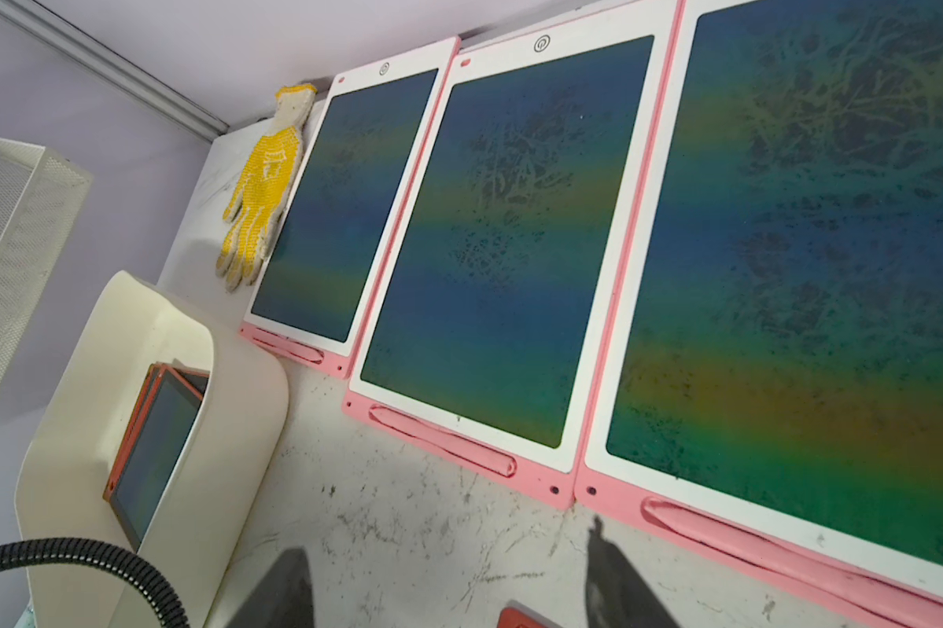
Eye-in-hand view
Input: I need the distance between the fingertips and the tablet at <311, 295>.
Output: roughly 0.392 m
